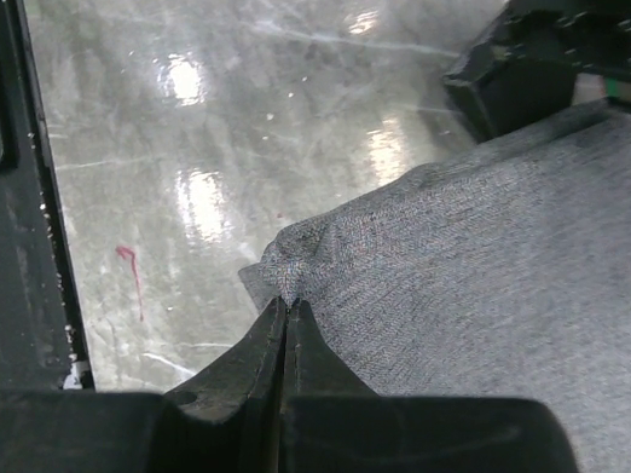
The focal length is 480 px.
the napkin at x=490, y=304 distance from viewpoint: 0.23 m.
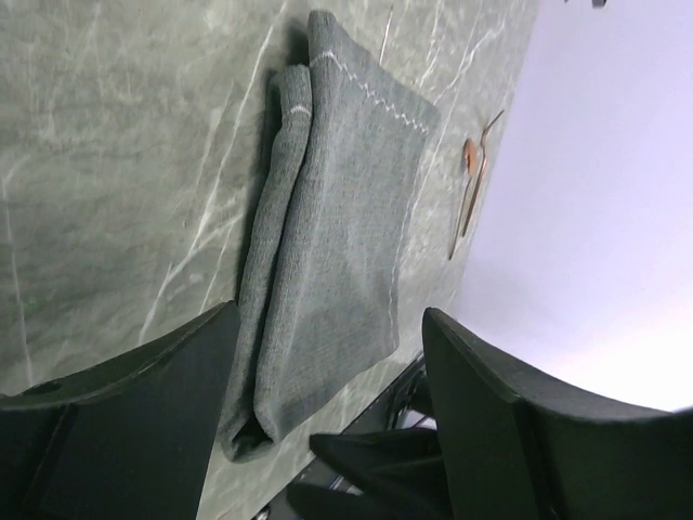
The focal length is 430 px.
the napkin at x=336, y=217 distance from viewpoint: 0.29 m.
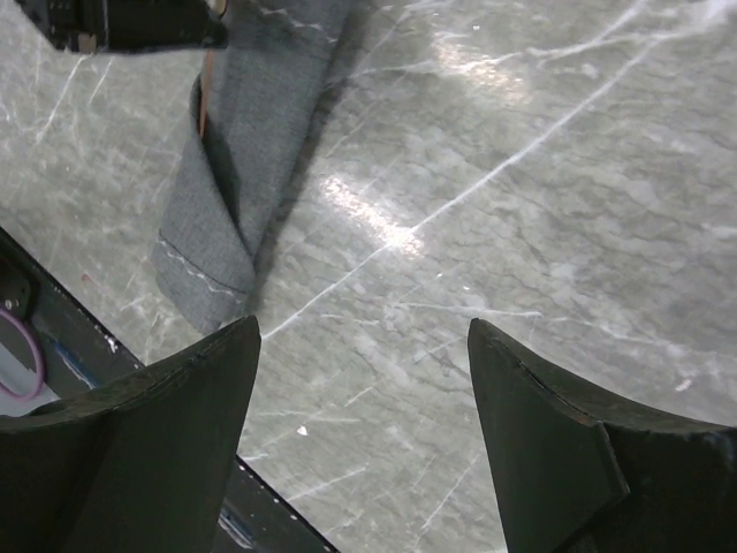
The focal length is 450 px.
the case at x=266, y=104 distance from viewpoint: 0.29 m.
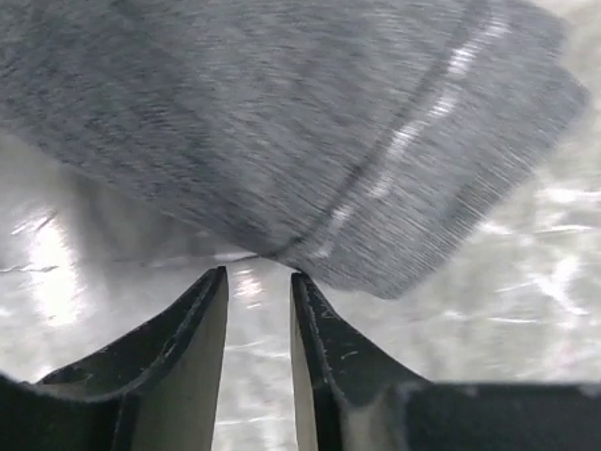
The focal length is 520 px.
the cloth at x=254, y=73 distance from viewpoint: 0.14 m.
